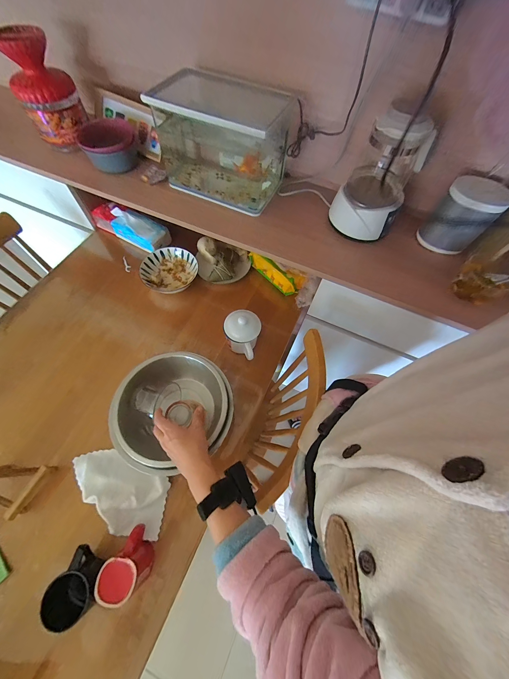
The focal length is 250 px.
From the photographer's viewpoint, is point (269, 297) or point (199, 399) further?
point (269, 297)

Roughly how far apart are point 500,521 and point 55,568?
717 millimetres

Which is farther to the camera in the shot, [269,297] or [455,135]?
[269,297]

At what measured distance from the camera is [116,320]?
0.741 metres

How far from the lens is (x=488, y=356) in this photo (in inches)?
8.08

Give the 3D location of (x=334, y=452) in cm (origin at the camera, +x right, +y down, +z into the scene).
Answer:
(9.5, 13.4, 29.5)

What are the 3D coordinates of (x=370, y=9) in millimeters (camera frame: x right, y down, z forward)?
(199, -565, 426)

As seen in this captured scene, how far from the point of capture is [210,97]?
672 mm

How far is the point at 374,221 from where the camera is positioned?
61.0 centimetres

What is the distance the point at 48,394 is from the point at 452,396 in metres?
0.824

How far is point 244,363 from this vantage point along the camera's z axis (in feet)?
2.247

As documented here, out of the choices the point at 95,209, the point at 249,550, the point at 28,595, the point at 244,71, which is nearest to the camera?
the point at 249,550

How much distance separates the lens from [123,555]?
1.461ft

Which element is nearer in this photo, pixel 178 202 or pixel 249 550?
pixel 249 550

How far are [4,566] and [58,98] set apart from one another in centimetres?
116.1

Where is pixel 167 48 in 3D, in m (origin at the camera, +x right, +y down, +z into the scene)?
(-0.242, -0.812, 0.694)

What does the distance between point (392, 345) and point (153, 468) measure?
2.287 ft

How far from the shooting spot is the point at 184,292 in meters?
0.800

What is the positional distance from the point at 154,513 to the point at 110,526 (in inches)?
3.18

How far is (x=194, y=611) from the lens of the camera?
3.626 ft

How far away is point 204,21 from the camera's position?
0.600 m

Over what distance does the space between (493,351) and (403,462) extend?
12.1 centimetres

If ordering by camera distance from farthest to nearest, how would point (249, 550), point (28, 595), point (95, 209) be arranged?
point (95, 209), point (28, 595), point (249, 550)
